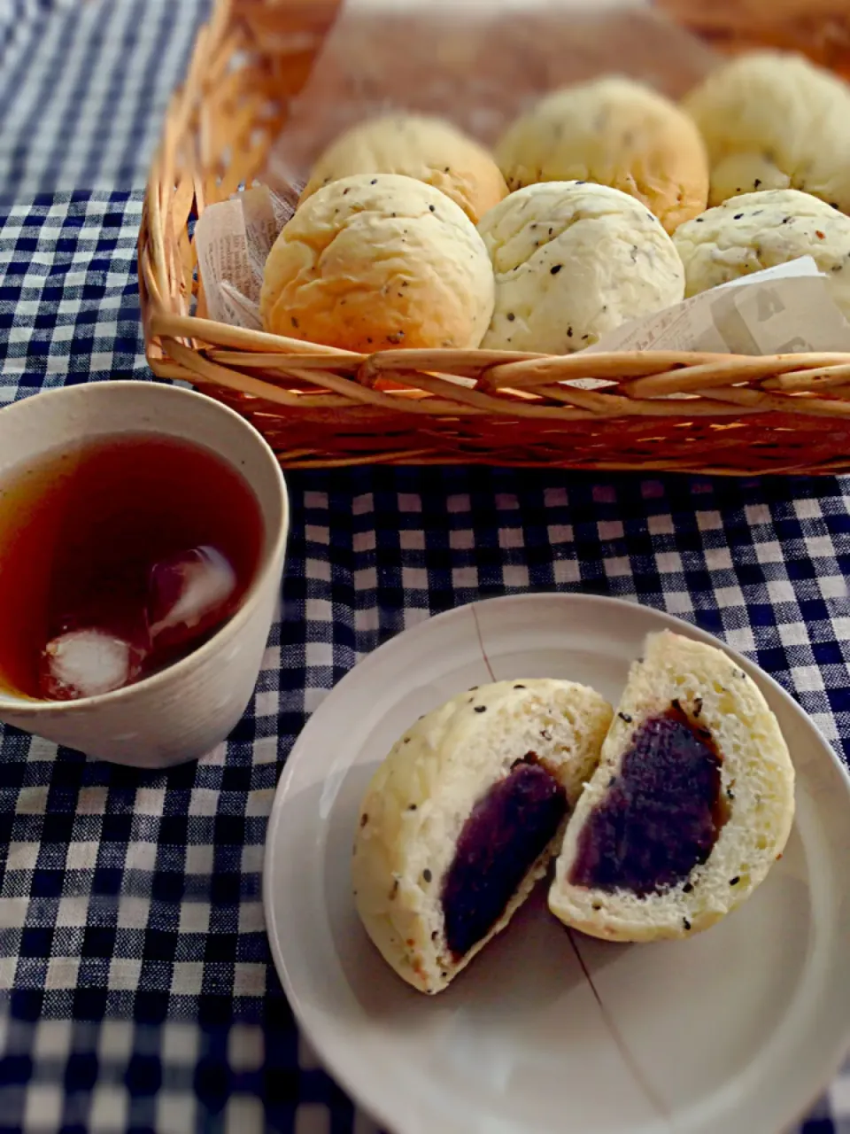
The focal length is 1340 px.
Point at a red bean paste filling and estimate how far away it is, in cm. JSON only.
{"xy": [498, 850], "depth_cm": 33.1}
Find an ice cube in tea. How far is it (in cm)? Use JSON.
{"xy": [189, 595], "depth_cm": 34.1}
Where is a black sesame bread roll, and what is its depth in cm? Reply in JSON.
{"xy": [470, 819], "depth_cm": 32.7}
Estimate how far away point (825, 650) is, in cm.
39.8
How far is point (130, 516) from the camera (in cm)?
36.2
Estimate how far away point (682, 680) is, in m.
0.348
